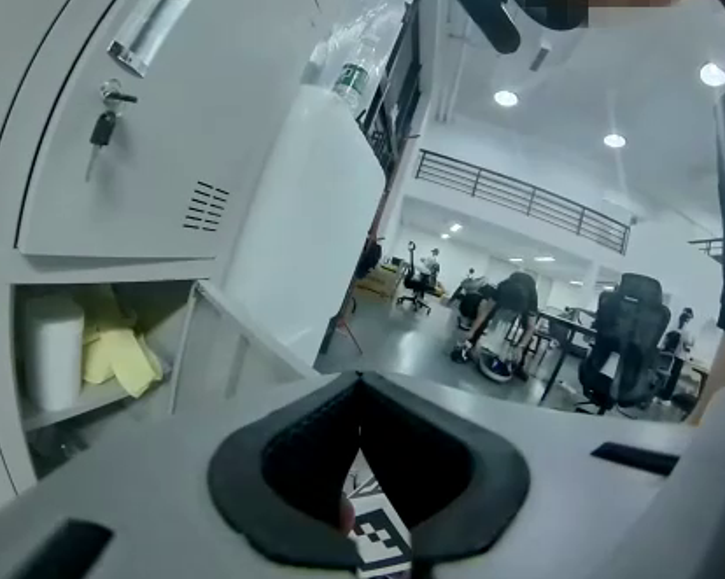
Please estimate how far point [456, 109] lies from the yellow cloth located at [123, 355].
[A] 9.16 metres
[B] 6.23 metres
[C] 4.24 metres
B
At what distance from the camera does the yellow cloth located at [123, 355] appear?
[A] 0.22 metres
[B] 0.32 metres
B
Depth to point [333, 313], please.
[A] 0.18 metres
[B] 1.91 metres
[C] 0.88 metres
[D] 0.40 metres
C
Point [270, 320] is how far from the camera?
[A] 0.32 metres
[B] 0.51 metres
B
